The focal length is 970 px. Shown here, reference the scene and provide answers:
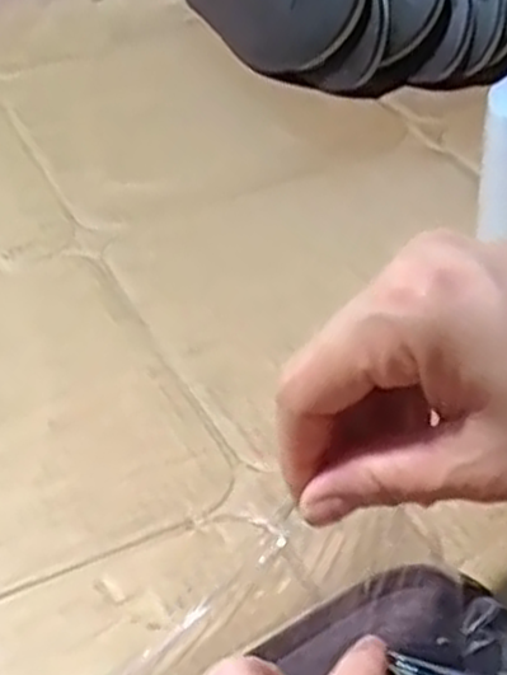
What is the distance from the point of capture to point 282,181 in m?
0.627

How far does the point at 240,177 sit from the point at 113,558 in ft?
1.013

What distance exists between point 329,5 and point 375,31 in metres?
0.036

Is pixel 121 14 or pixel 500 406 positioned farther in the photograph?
pixel 121 14

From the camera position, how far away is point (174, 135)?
0.683 metres

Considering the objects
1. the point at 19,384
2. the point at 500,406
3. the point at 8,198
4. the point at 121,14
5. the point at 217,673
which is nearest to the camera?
the point at 500,406

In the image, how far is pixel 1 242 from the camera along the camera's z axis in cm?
60.3

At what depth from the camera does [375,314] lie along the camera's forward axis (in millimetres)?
248

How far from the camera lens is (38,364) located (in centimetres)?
50.7

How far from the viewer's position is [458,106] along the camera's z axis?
2.239 feet

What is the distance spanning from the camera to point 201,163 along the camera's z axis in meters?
0.653

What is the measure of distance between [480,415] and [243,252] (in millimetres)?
339

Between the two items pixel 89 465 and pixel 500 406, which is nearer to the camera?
pixel 500 406

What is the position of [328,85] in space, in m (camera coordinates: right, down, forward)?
(0.054, -0.180, 0.721)

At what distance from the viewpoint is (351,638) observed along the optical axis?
33.6cm

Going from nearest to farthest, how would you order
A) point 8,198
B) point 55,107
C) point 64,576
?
point 64,576, point 8,198, point 55,107

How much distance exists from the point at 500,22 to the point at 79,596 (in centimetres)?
50.5

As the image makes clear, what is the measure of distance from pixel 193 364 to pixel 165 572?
0.436ft

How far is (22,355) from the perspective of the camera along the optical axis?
0.514 meters

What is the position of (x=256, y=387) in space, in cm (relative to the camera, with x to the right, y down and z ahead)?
(0.1, 2.4, 47.3)

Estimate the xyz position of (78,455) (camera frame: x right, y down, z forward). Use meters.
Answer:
(-0.081, 0.055, 0.449)

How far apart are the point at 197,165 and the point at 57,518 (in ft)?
1.000

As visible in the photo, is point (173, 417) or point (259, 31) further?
point (259, 31)
